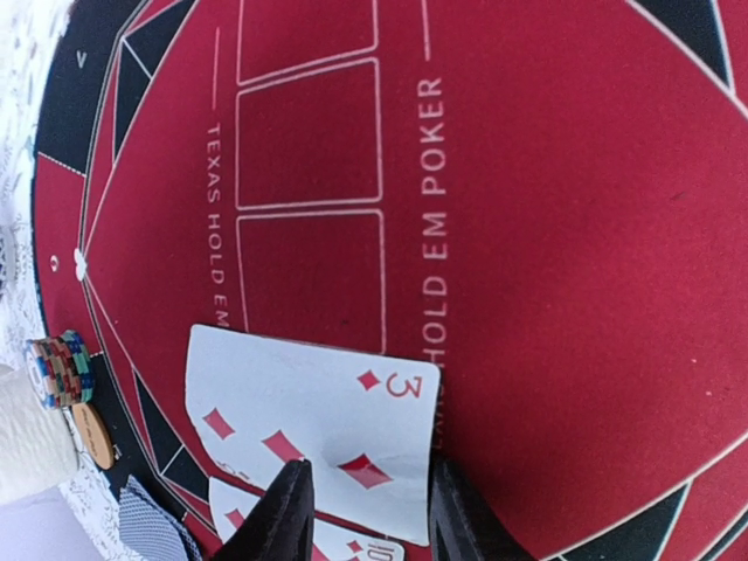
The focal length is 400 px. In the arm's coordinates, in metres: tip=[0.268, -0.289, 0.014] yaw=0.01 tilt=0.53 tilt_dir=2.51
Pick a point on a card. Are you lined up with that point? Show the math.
Card: at (271, 402)
Where the gripper would land: (378, 469)
Gap right in the image ≈ -0.035 m
Gap up in the image ≈ 0.012 m
Image right, in the arm's axes = (cos(yaw), sin(yaw)) = (cos(0.01), sin(0.01)) = (1.000, 0.010)
Image up, in the arm's axes = (-sin(yaw), cos(yaw)) = (-0.010, 1.000)
Move = gap right · image right + gap up · image up = -0.035 · (1.000, 0.010) + 0.012 · (-0.010, 1.000) = (-0.035, 0.012) m
Goal = tip + move = (0.268, -0.289) + (-0.035, 0.012) = (0.233, -0.277) m
Length of the move = √((-0.035)² + 0.012²) = 0.037 m
Lined up (within 0.02 m)? 0.037 ≥ 0.02, so no
